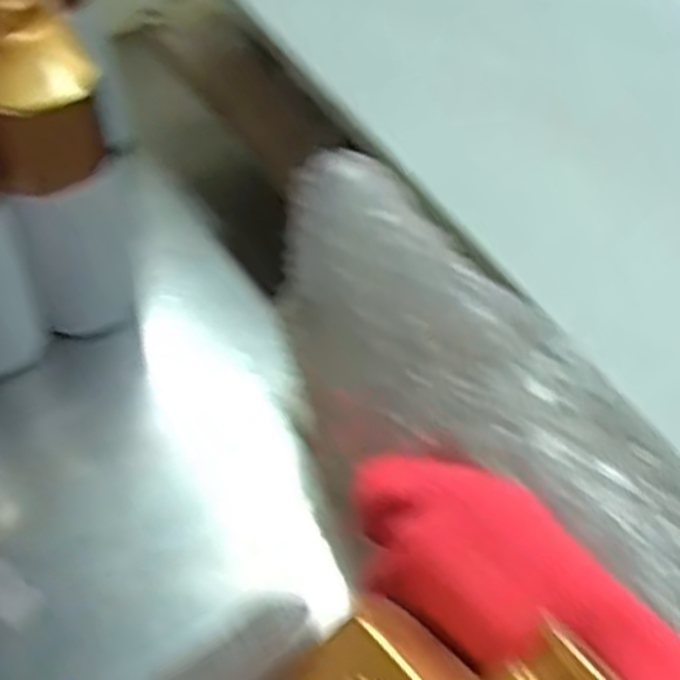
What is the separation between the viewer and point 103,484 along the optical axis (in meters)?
0.441

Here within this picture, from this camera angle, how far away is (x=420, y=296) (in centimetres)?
33.9

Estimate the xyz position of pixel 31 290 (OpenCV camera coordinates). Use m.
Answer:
(-0.145, -0.022, 0.451)

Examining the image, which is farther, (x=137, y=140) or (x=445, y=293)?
(x=137, y=140)

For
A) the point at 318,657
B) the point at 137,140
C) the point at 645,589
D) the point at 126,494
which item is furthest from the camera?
the point at 137,140

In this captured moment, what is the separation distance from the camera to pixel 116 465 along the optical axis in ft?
1.463

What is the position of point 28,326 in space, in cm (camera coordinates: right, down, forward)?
(-15.0, -0.6, 46.2)

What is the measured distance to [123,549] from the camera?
42.0 cm

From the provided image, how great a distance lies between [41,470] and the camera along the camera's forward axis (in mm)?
449

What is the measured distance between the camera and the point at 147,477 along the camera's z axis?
0.442 m

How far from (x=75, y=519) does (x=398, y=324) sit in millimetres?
188

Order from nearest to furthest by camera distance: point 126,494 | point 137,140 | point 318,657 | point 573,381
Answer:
point 318,657
point 573,381
point 126,494
point 137,140

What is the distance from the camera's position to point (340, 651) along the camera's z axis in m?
0.246

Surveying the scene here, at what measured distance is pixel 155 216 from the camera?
520 mm

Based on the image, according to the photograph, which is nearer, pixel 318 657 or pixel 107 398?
pixel 318 657

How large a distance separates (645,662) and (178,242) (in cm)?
36.5

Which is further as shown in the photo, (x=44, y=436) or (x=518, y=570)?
(x=44, y=436)

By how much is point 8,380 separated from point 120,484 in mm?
87

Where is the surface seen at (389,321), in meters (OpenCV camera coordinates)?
(0.018, -0.006, 0.352)

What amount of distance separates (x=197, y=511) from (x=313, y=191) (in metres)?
0.154

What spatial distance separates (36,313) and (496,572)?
284 millimetres

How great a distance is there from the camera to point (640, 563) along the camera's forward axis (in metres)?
0.283

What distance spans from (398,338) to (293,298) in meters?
0.108
